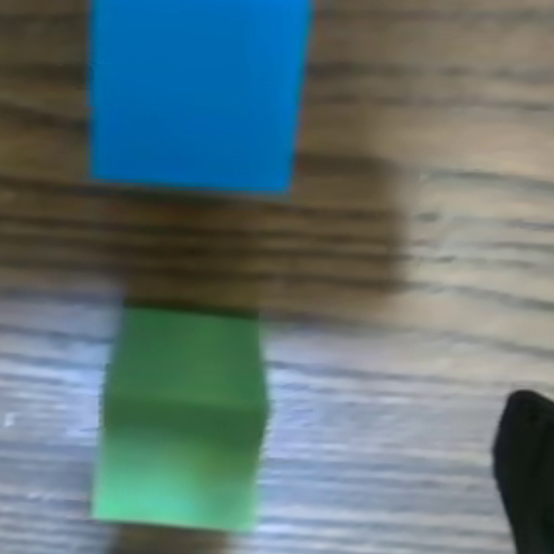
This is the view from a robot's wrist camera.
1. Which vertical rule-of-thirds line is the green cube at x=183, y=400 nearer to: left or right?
Left.
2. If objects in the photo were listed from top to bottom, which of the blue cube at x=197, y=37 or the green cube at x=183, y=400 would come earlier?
The blue cube.
